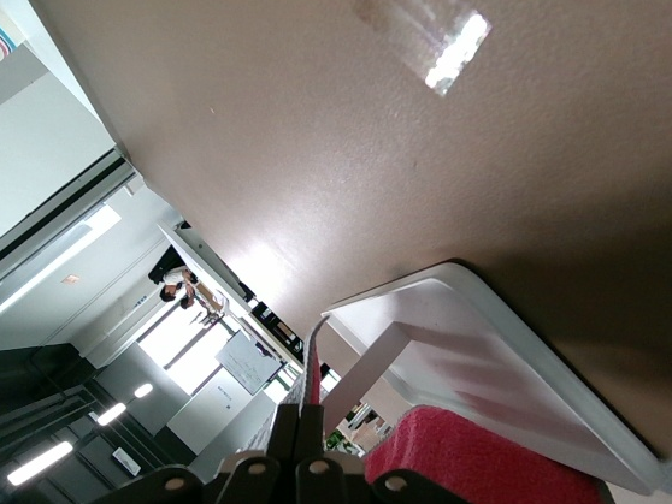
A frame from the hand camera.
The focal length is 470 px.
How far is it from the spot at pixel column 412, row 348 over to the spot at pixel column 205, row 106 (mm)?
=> 170
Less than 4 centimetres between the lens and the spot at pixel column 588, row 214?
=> No.
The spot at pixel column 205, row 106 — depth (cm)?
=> 23
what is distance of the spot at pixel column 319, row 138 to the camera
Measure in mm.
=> 161
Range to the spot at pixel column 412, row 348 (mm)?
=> 266
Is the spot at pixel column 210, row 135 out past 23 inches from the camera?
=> No.
